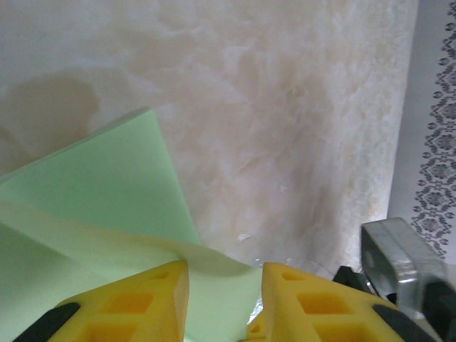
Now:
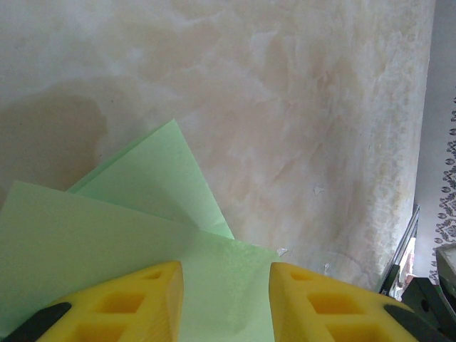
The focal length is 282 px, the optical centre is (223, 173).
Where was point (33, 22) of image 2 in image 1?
[52, 22]
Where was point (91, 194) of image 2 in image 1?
[81, 155]
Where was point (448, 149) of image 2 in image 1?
[421, 172]
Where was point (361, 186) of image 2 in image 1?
[328, 192]
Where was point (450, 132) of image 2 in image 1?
[424, 155]
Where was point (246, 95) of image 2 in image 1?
[218, 96]
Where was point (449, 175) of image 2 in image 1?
[420, 196]
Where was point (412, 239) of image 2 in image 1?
hidden
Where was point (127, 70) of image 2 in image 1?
[118, 64]
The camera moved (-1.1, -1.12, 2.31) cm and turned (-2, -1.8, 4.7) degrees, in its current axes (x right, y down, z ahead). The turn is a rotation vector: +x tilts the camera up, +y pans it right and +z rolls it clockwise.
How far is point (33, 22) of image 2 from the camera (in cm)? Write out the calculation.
Same point in image 1: (52, 22)
Lens distortion: small
Corrected for the turn = (52, 22) rotated by (2, 1.8, -4.7) degrees = (49, 26)
Disparity in x = 49 − 33 = 16 px
Pixels from centre = 49 − 223 = -174 px
Depth = (focal length × move right − pixels from centre × move ahead) ÷ disparity = (282 × (-1.1) − (-174) × 2.31) ÷ 16 = (-310.2 − (-401.94)) ÷ 16 = 91.74 ÷ 16 = 5.7 cm
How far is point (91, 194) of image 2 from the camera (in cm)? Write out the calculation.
Same point in image 1: (81, 155)
Lens distortion: small
Corrected for the turn = (81, 155) rotated by (2, 1.8, -4.7) degrees = (90, 157)
Disparity in y = 157 − 194 = -37 px
Pixels from centre = 157 − 173 = -16 px
Depth = (focal length × move down − pixels from centre × move ahead) ÷ disparity = (282 × (-1.12) − (-16) × 2.31) ÷ (-37) = (-315.84 − (-36.96)) ÷ (-37) = -278.88 ÷ (-37) = 7.5 cm
